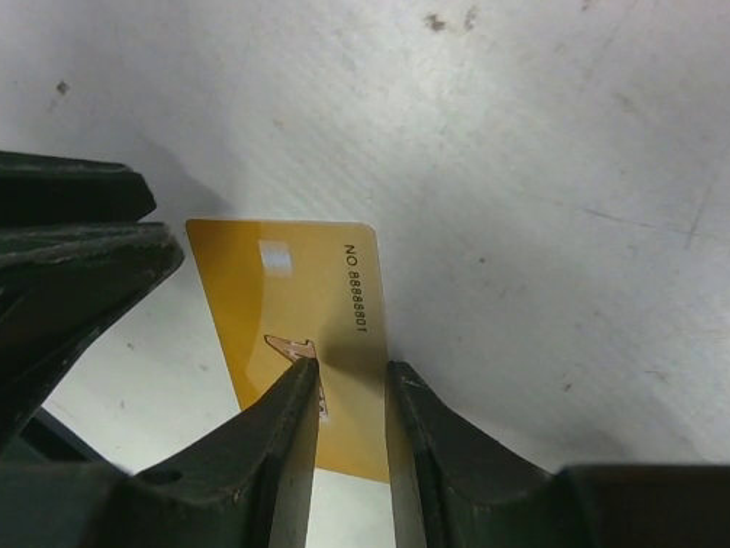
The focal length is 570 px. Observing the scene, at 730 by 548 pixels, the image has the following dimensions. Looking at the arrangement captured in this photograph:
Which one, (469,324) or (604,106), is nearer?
(604,106)

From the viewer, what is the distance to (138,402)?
20.3cm

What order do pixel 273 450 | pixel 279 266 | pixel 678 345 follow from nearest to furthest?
pixel 273 450
pixel 678 345
pixel 279 266

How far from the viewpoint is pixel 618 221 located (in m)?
0.11

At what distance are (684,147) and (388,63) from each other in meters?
0.06

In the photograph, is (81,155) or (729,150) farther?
(81,155)

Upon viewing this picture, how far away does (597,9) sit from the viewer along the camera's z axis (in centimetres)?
9.5

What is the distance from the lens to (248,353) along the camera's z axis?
0.17 m

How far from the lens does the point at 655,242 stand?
109mm

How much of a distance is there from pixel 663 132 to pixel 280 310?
0.10m

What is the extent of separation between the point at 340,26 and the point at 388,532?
153 millimetres

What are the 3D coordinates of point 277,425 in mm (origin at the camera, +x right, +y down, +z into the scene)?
(-15, 26, 96)

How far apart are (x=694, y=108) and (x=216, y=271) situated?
116mm

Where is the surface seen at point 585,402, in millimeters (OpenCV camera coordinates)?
(52, 30, 132)

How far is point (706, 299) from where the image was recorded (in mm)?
110

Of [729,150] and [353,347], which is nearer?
[729,150]

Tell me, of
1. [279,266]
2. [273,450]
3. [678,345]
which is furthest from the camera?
[279,266]

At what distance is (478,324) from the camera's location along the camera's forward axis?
5.23 inches

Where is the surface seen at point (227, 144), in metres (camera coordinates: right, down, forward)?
(-0.032, -0.030, 0.135)

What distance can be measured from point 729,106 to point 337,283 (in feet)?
0.29

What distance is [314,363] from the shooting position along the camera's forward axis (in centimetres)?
14.3

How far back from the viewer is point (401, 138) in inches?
4.66

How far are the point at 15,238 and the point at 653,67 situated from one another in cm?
11.3
